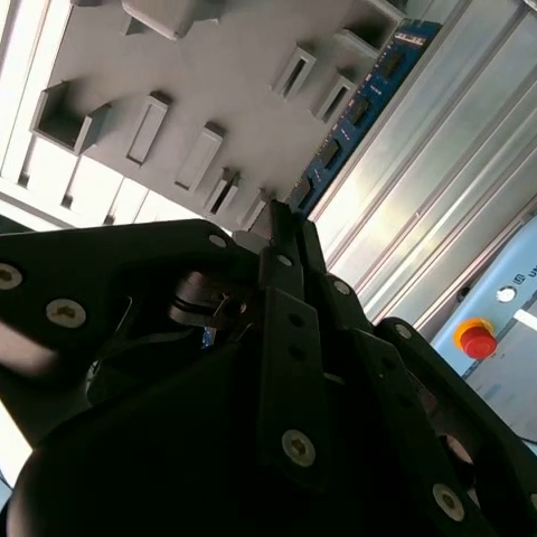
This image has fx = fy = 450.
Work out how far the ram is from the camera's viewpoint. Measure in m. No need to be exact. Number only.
0.15
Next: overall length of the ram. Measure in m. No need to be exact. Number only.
0.07
